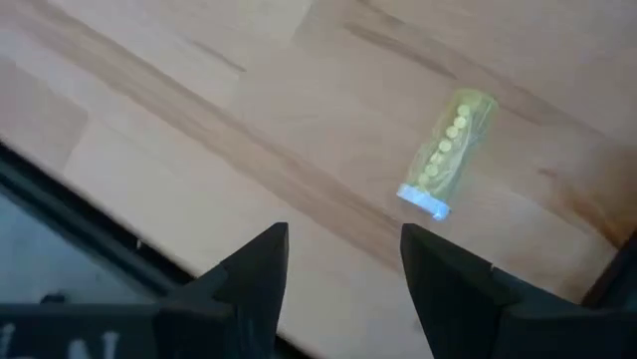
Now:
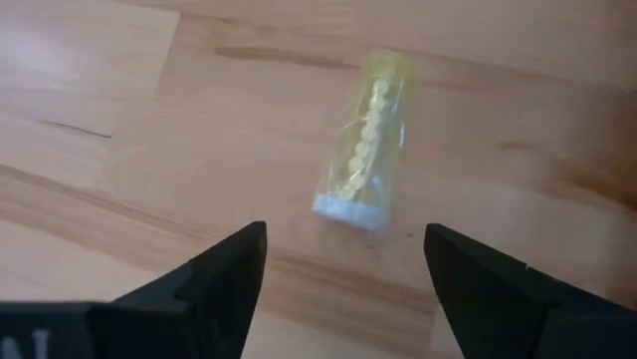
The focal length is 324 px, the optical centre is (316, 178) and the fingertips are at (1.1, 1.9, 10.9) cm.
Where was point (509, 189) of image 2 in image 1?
[530, 203]
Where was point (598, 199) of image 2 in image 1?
[585, 225]
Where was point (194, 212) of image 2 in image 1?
[301, 151]
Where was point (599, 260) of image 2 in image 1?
[568, 265]
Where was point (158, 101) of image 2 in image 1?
[289, 54]
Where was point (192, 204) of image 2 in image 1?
[300, 145]
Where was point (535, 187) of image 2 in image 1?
[548, 206]
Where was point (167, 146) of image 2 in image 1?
[289, 94]
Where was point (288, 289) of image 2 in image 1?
[361, 227]
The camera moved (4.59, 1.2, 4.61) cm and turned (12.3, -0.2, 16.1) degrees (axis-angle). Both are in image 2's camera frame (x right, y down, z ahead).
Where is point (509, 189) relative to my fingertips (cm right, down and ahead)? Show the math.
Same point in image 1: (530, 203)
Lens distortion: small
Without the rotation = (530, 203) rotated by (-12.3, 0.2, -16.1) degrees = (544, 211)
Parallax in x = 544 − 509 = 35 px
Pixels from centre = 544 − 316 = 228 px
Depth = (focal length × move right − pixels from centre × move ahead) ÷ parallax = (324 × 4.59 − 228 × 4.61) ÷ 35 = (1487.16 − 1051.08) ÷ 35 = 436.08 ÷ 35 = 12.5 cm
Right of the camera = (x − centre x) × depth ÷ focal length = (509 − 316) × 12.5 ÷ 324 = 7.4 cm
Down from the camera = (y − centre y) × depth ÷ focal length = (189 − 178) × 12.5 ÷ 324 = 0.4 cm
Offset = (right, down, depth) − fingertips = (7.4, 0.4, 12.5) − (1.1, 1.9, 10.9) = (6.3, -1.5, 1.6) cm
Between the fingers? no
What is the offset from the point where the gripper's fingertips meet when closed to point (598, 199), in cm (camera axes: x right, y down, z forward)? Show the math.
Same point in image 1: (585, 225)
Lens distortion: small, but there's too little parallax to triangulate reliably
Depth by eye ≈ 11.8 cm
Right of the camera = (x − centre x) × depth ÷ focal length = (598 − 316) × 11.8 ÷ 324 = 10.3 cm
Down from the camera = (y − centre y) × depth ÷ focal length = (199 − 178) × 11.8 ÷ 324 = 0.8 cm
Offset = (right, down, depth) − fingertips = (10.3, 0.8, 11.8) − (1.1, 1.9, 10.9) = (9.2, -1.1, 0.9) cm
Between the fingers? no
